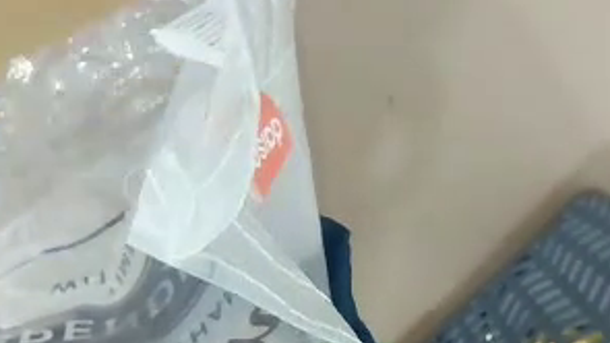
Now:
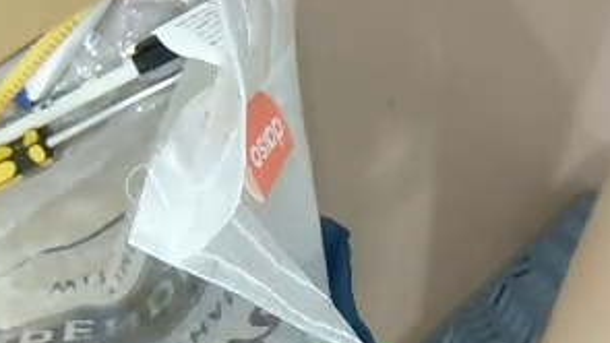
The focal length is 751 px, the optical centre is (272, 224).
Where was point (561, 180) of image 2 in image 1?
[562, 179]
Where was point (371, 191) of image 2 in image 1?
[371, 190]
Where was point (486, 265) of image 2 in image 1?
[487, 264]
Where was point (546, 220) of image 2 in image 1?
[547, 219]
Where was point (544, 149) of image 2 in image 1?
[544, 149]
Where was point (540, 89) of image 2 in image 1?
[540, 89]
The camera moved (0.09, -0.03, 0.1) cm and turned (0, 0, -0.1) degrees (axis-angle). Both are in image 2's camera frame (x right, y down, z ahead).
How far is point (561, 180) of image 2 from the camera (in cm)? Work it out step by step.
Match in image 1: (562, 179)
Lens distortion: too large to triangulate
Depth by eye ~ 38.8 cm
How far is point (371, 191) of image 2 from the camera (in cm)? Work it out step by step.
Match in image 1: (371, 190)
Lens distortion: small
Corrected for the turn = (371, 190) rotated by (0, 0, 0.1) degrees = (371, 190)
Shift in y = 190 - 191 = -1 px, too small to triangulate
Depth by eye ~ 38.3 cm
